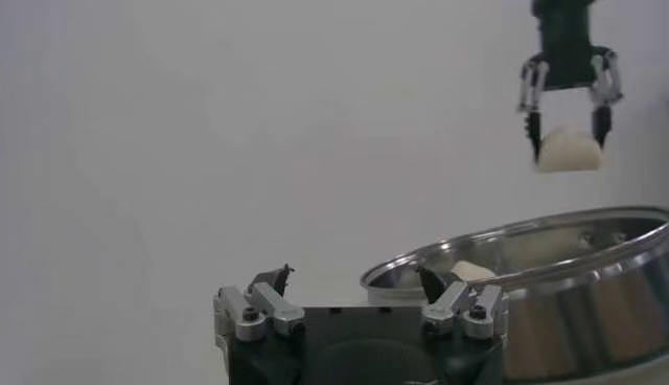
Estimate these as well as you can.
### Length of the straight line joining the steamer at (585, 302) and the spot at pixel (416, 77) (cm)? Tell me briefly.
The distance is about 54.9 centimetres.

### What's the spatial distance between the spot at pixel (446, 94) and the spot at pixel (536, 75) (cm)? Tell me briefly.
Approximately 34.1 centimetres.

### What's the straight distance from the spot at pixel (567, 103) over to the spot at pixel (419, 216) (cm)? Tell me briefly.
Best guess: 44.6 centimetres.

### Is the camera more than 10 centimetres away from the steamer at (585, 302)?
yep

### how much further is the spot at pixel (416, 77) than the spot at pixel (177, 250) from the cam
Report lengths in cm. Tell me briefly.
My estimate is 12.1 centimetres.

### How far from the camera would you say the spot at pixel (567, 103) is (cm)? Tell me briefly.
76.5 centimetres from the camera.

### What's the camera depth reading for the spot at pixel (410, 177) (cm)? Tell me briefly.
Roughly 66.6 centimetres.

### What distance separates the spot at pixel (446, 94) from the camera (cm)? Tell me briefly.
It's 69.5 centimetres away.

